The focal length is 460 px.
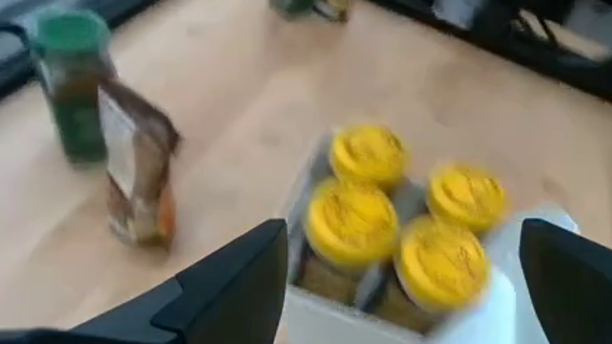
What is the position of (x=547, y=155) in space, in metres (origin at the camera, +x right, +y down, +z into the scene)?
(0.267, -0.019, 0.479)

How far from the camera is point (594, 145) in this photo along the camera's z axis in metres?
0.51

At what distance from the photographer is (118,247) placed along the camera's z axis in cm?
32.6

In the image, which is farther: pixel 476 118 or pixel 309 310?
pixel 476 118

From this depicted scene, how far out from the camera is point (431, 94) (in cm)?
51.1

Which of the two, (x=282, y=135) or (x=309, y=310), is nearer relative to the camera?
(x=309, y=310)

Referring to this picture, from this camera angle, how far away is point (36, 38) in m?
0.29

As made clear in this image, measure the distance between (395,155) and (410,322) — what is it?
95 millimetres

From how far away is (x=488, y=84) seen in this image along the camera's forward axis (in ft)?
1.80

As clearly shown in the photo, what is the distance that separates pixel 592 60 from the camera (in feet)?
1.85

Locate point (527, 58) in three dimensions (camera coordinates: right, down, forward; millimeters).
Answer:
(300, -153, 587)

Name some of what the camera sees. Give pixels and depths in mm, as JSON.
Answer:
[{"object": "yellow jars", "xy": [353, 222], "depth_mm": 230}]

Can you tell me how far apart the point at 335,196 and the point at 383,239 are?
0.03 meters

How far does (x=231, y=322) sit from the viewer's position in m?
0.08

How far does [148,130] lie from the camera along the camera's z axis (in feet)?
0.83

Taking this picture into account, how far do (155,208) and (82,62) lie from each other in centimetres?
10.1

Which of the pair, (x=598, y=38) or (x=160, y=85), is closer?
(x=160, y=85)

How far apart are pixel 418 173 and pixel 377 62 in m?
0.17
